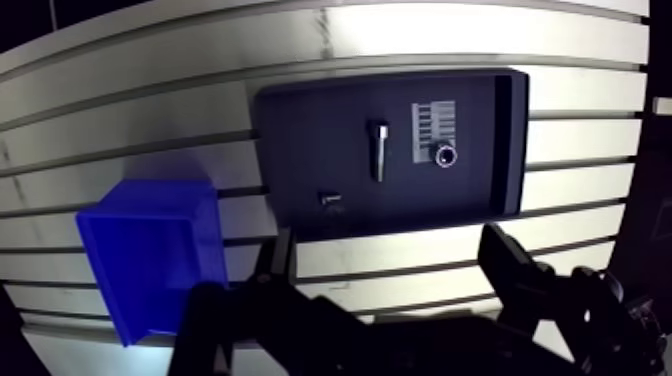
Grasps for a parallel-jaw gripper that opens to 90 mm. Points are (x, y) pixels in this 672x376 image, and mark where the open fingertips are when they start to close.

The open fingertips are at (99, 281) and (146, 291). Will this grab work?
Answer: Yes

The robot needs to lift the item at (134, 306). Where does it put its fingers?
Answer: [[135, 168], [136, 226]]

